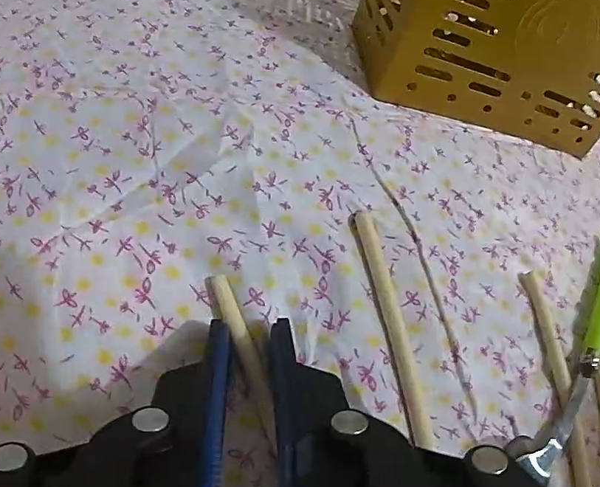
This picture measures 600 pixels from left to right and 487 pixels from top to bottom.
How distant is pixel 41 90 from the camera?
0.15m

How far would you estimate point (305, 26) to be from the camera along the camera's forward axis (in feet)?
0.74

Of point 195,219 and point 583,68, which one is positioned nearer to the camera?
point 195,219

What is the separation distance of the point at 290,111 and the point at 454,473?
152mm

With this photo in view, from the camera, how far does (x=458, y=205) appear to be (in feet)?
0.60

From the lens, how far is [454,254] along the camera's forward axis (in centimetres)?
16.7

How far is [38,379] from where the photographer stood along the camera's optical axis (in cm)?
10.3

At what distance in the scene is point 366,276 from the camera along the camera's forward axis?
5.95 inches

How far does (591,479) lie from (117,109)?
234 mm

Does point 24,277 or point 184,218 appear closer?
point 24,277

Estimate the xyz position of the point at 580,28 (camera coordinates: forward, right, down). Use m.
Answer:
(0.171, 0.138, -0.099)

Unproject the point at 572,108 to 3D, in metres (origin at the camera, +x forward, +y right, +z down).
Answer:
(0.213, 0.153, -0.071)

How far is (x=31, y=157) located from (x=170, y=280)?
2.71 inches

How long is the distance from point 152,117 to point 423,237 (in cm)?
11.1

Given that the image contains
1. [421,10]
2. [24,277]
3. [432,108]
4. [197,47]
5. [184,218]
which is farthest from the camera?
[432,108]

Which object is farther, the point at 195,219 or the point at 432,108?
the point at 432,108

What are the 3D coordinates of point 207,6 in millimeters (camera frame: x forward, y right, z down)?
(214, -46, -125)

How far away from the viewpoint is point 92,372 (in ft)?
0.36

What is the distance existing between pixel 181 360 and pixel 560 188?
8.14 inches

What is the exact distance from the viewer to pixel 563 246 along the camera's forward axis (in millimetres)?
191

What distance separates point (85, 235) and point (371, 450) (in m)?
0.10

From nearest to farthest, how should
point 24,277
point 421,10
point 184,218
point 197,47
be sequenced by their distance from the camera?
1. point 24,277
2. point 184,218
3. point 421,10
4. point 197,47

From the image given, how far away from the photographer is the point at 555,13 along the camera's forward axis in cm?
16.6
